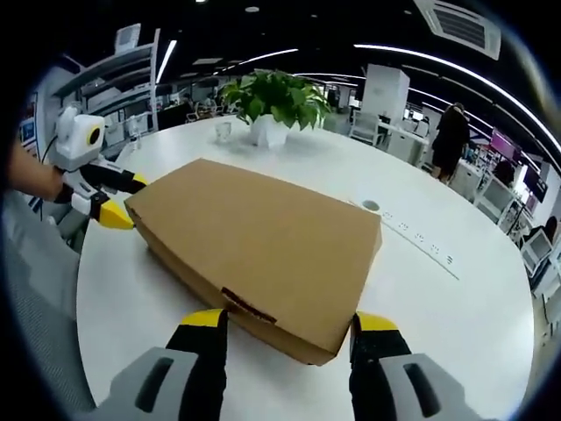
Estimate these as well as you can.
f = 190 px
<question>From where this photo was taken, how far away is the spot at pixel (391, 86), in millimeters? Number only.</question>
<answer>3372</answer>
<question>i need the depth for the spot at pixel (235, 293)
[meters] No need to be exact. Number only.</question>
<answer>0.10</answer>
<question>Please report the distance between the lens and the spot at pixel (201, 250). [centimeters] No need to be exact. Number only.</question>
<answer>13</answer>
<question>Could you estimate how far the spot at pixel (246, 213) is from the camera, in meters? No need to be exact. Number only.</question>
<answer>0.16</answer>
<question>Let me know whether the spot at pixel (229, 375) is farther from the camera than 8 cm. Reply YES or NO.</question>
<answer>YES.</answer>
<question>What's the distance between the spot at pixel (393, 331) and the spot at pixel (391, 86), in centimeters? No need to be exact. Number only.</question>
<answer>579</answer>
